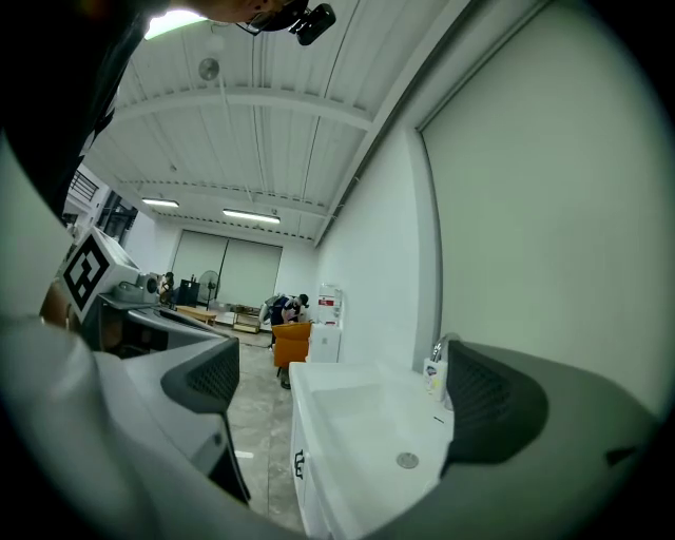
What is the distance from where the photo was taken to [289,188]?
246.7 centimetres

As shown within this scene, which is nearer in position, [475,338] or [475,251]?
[475,338]

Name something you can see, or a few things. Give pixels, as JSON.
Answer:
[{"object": "basin", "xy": [364, 417]}]

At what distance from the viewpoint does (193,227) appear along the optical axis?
142.27 inches

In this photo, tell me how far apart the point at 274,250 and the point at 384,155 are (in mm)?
3861

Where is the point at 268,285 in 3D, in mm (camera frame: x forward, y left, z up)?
(4131, 1936, -557)

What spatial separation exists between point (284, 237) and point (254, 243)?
2.831 ft

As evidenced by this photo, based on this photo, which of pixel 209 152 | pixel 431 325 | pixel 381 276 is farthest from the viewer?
pixel 209 152

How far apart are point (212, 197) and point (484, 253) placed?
3.795 meters

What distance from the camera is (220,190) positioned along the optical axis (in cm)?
239.2

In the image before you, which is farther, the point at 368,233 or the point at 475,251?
the point at 368,233

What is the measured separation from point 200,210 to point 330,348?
4.408m

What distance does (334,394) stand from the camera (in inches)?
19.42

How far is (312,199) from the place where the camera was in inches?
108.63

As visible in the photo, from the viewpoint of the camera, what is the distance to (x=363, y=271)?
1342 mm

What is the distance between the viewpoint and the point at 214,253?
3.793 m

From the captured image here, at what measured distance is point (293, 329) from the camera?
1889 millimetres

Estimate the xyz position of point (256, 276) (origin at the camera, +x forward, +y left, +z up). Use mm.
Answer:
(4076, 2256, -327)
